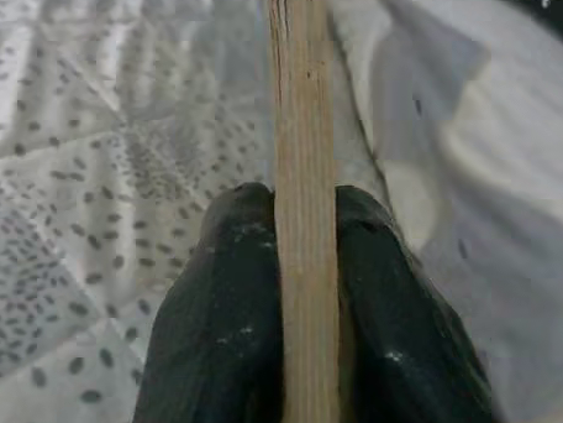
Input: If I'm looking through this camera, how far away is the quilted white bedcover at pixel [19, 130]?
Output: Close to 11 inches.
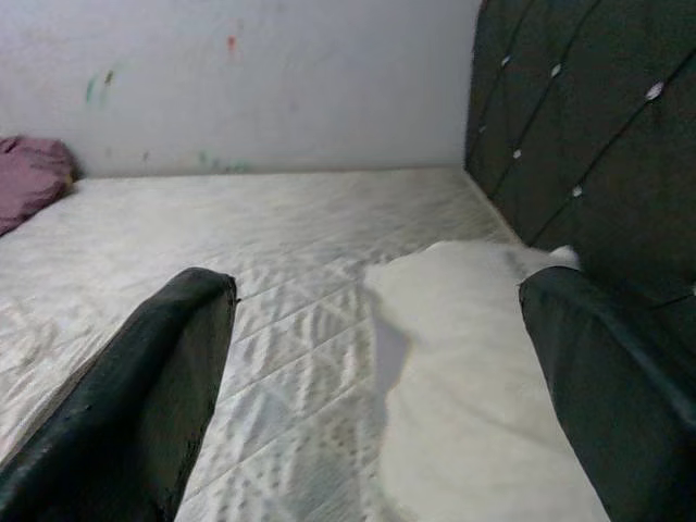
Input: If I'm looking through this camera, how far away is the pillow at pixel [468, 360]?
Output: Close to 17 inches.
